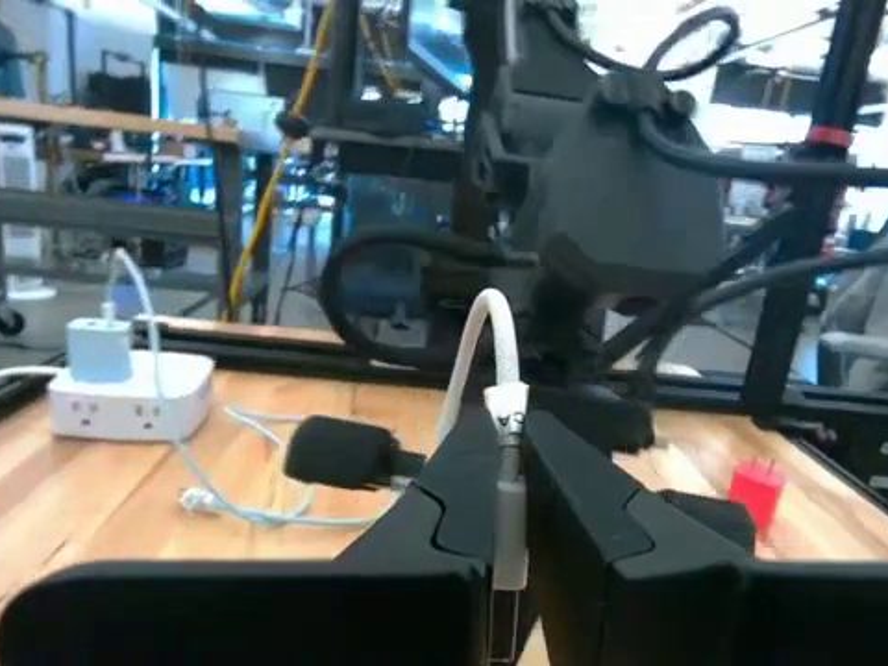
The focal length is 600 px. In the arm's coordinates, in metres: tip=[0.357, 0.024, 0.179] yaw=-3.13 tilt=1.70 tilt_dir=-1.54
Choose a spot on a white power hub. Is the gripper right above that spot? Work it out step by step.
White power hub: pixel (102, 409)
Where the gripper would land: below the image
Error right in the image: about -0.262 m
Error up in the image: about 0.315 m
Image right, in the arm's axes = (cos(yaw), sin(yaw)) = (cos(-3.13), sin(-3.13)) = (-1.000, -0.012)
Image up, in the arm's axes = (-sin(yaw), cos(yaw)) = (0.012, -1.000)
Move = error right * image right + error up * image up = -0.262 * (-1.000, -0.012) + 0.315 * (0.012, -1.000) = (0.266, -0.312) m
New position = tip + move = (0.357, 0.024) + (0.266, -0.312) = (0.623, -0.288) m
Length of the move = sqrt(0.266^2 + (-0.312)^2) = 0.410 m
Lined up (within 0.02 m)? 0.410 >= 0.02, so no
